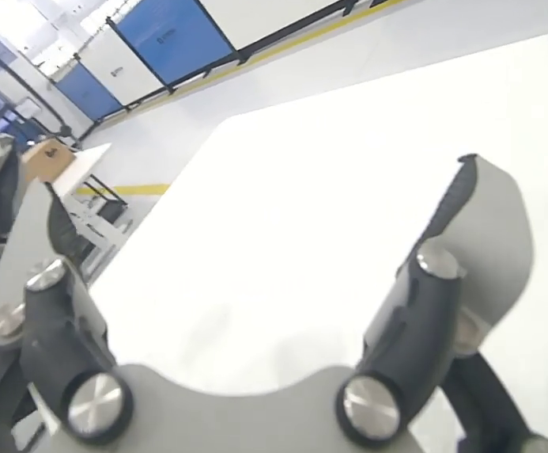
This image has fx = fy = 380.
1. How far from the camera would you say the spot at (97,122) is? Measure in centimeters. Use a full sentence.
Seen from the camera, the spot at (97,122) lies at a depth of 442.4 centimeters.
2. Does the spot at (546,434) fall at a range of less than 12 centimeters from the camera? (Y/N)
N
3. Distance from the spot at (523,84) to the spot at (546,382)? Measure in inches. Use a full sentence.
Measured in 3D, the distance from the spot at (546,382) to the spot at (523,84) is 10.6 inches.
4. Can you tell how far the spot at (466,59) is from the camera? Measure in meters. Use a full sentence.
The camera is separated from the spot at (466,59) by 0.412 meters.
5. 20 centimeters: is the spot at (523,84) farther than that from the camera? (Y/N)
Y
